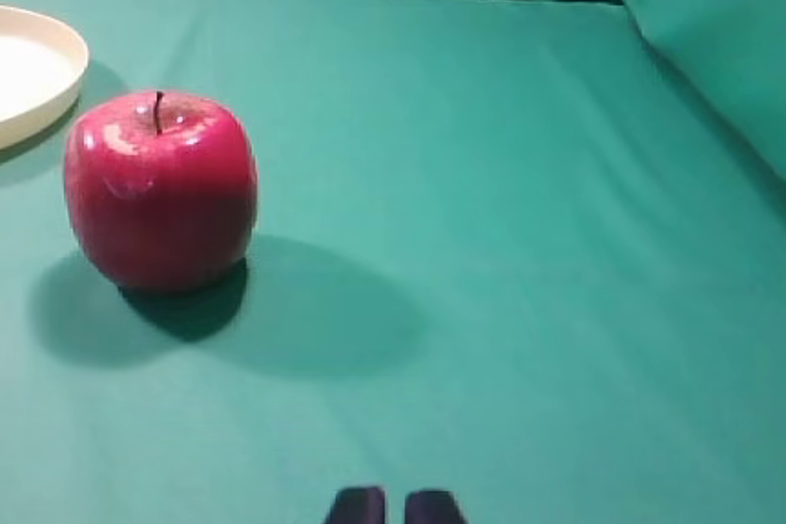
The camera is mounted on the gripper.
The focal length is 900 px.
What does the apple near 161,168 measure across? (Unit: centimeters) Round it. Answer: I'd say 7 cm.
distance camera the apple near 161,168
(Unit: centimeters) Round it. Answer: Its depth is about 33 cm.
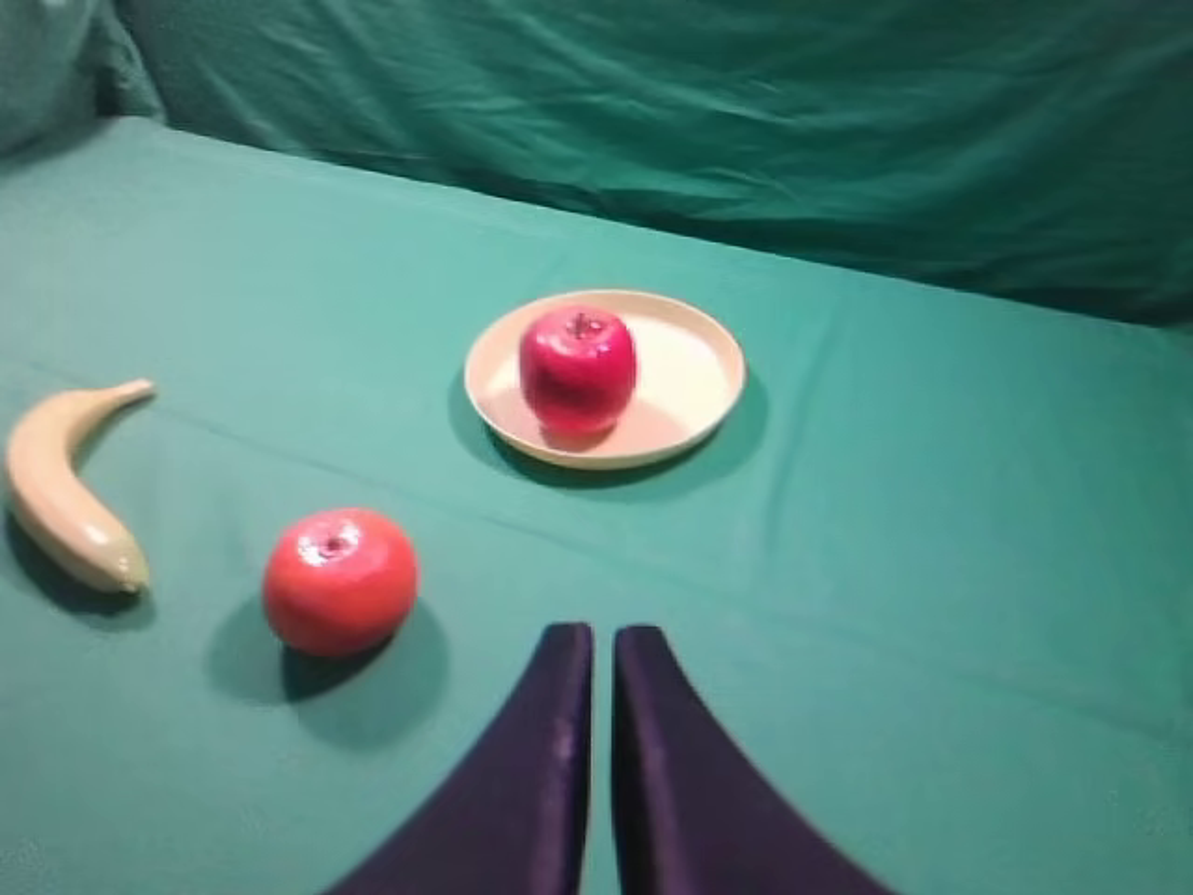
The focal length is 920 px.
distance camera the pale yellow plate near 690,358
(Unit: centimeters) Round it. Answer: Its depth is about 65 cm.
